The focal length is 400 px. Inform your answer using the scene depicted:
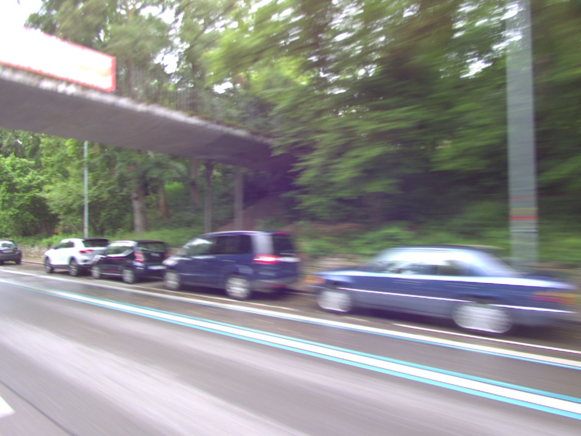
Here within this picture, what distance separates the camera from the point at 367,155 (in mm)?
11863

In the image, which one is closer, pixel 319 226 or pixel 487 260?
pixel 487 260

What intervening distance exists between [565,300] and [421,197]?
9.22m

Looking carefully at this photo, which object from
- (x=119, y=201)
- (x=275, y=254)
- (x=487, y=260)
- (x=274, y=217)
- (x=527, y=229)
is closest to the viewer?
(x=487, y=260)

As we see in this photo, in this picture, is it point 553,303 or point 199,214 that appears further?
point 199,214

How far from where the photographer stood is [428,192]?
15.1 m

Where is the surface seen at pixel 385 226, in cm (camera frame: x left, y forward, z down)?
(-328, 1375, 29)

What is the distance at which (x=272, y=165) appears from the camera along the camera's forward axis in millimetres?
19601

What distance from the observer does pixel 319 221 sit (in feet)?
56.1

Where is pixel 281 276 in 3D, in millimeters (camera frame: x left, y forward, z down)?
(213, 9792, 1392)

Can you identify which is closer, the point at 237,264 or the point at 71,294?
the point at 237,264

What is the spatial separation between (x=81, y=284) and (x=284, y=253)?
835cm

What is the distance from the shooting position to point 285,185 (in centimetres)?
2508

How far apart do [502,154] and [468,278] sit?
9.78 m

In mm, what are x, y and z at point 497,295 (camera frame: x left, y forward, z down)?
(-3225, 6222, 1173)

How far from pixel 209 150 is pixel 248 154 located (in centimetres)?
173

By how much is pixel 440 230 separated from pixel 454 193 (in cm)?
404

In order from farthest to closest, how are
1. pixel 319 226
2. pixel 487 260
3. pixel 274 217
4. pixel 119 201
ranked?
pixel 119 201, pixel 274 217, pixel 319 226, pixel 487 260

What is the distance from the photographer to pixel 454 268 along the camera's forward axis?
6.72m

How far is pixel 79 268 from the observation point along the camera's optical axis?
16.0 metres

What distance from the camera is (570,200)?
11562 millimetres

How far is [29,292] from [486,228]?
1302cm

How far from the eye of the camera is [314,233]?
51.7 feet
